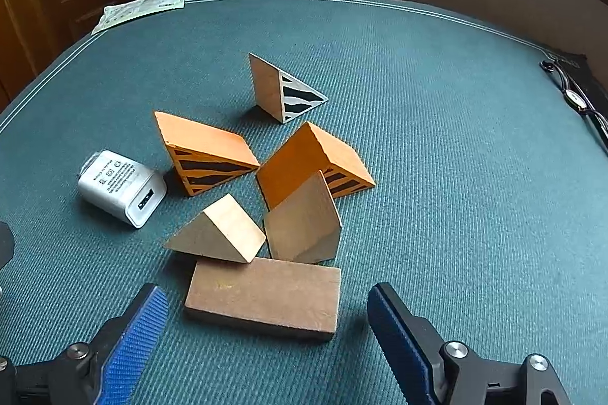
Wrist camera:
To grasp the brown block at [277, 297], the gripper must open about 0.029 metres.
The maximum extent of the brown block at [277, 297] is roughly 0.059 metres.
In camera coordinates, the pale wooden block at [302, 228] has a depth of 0.131 metres.
